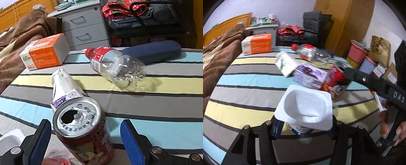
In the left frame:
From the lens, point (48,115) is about 24.5 cm away.
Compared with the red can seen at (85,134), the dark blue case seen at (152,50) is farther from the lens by 18.7 cm.
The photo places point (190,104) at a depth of 19.7 cm.
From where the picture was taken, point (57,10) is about 94.5 cm away.
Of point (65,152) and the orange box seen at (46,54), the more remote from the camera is the orange box seen at (46,54).
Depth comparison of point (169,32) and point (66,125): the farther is point (169,32).
